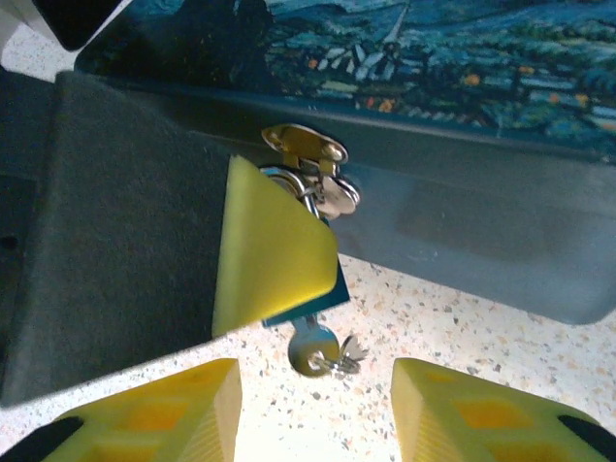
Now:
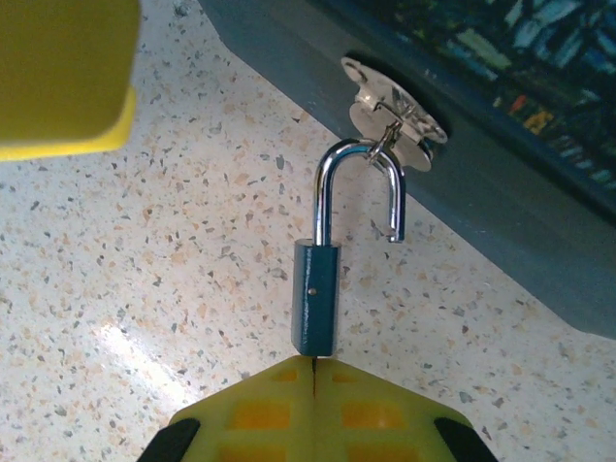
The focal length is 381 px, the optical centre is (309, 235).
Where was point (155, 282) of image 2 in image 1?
[243, 345]
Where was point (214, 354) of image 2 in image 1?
[291, 385]
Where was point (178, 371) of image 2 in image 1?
[271, 403]
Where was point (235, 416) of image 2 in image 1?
on the gripper
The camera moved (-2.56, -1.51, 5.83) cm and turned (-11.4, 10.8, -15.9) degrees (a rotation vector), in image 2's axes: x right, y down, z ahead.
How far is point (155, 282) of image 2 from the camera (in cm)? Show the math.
Match in image 1: (243, 345)
Lens distortion: small
With the camera's turn undone = (243, 345) rotated by (11.4, -10.8, 15.9) degrees = (151, 238)
Shift in y = 238 - 282 = -44 px
Pixels from centre = 238 - 235 = 3 px
Depth = (focal length · move down - pixels from centre · move ahead) / shift = (381 · (-1.51) - 3 · 5.83) / (-44) = (-575.31 - 17.49) / (-44) = -592.8 / (-44) = 13.5 cm
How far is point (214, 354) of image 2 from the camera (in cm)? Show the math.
Match in image 1: (291, 385)
Lens distortion: small
With the camera's turn undone = (291, 385) rotated by (11.4, -10.8, 15.9) degrees = (191, 287)
Shift in y = 287 - 354 = -67 px
Pixels from centre = 287 - 235 = 52 px
Depth = (focal length · move down - pixels from centre · move ahead) / shift = (381 · (-1.51) - 52 · 5.83) / (-67) = (-575.31 - 303.16) / (-67) = -878.47 / (-67) = 13.1 cm
